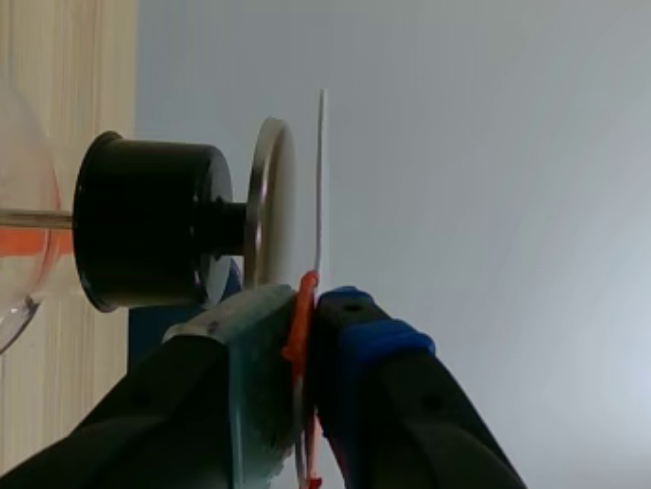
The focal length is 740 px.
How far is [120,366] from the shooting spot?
0.534m

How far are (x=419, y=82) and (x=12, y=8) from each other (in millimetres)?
877

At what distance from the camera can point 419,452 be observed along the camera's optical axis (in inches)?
3.15

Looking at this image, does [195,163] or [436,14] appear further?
[436,14]

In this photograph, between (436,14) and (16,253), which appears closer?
(16,253)

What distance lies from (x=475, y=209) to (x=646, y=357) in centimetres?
73.0

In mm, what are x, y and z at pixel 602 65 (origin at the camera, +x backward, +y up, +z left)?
(-1130, 275, -427)

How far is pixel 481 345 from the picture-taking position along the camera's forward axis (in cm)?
179.2

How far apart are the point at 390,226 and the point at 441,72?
38.5cm

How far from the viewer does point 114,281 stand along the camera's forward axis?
15.8 centimetres

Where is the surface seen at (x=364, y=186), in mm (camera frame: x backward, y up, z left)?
(-1380, 105, -73)

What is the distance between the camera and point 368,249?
60.10 inches

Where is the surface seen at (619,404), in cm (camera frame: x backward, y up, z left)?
(-199.3, -44.7, -82.3)

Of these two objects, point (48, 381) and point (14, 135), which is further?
point (48, 381)

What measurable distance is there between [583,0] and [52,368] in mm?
915

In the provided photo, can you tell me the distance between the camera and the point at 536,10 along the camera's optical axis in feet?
3.499

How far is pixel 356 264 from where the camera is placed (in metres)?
1.573

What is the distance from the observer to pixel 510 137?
1.259m

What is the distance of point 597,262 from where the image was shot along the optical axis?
1.508m

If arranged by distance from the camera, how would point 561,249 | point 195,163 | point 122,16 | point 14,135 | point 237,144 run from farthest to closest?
point 561,249 > point 237,144 > point 122,16 > point 14,135 > point 195,163

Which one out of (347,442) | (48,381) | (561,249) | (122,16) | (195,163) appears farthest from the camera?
(561,249)

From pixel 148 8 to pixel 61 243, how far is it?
0.990 metres

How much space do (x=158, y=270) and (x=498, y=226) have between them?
4.399 ft
